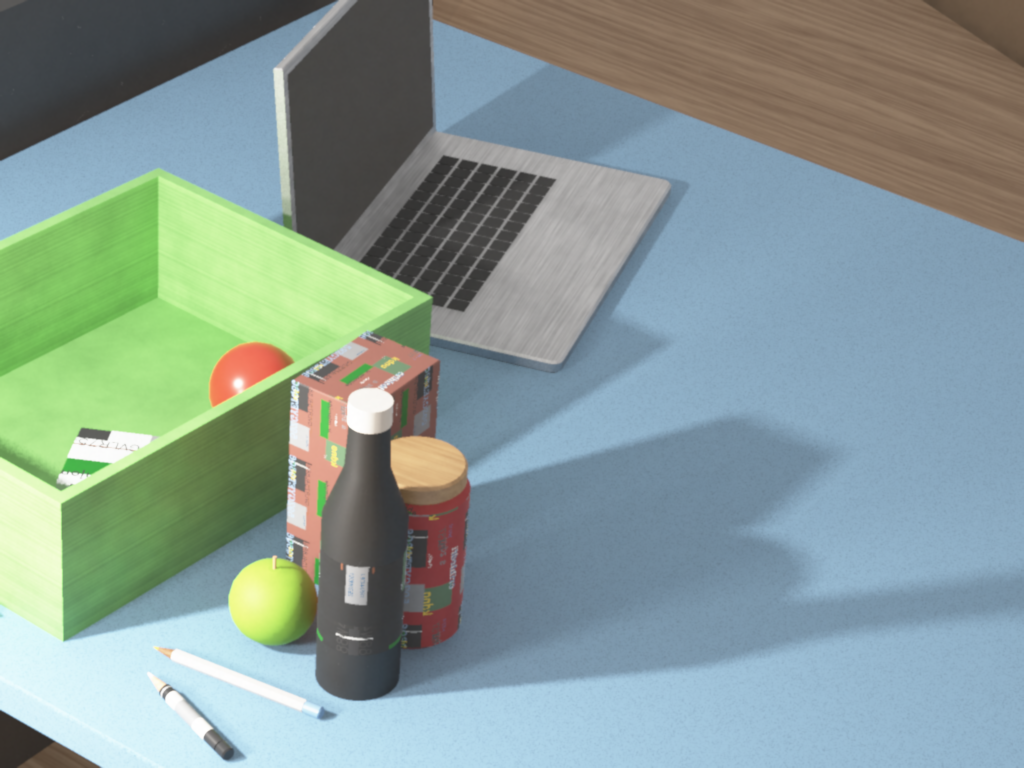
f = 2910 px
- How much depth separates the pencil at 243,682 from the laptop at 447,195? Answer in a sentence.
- Relative to the camera, the laptop at 447,195 is deeper than the pencil at 243,682 by 0.62 metres.
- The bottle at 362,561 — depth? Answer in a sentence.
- The bottle at 362,561 lies at roughly 1.98 metres from the camera.
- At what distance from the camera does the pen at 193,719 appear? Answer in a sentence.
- The camera sees the pen at 193,719 at a depth of 2.00 metres.
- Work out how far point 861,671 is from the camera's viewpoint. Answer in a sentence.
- In this image, the depth of point 861,671 is roughly 2.11 metres.
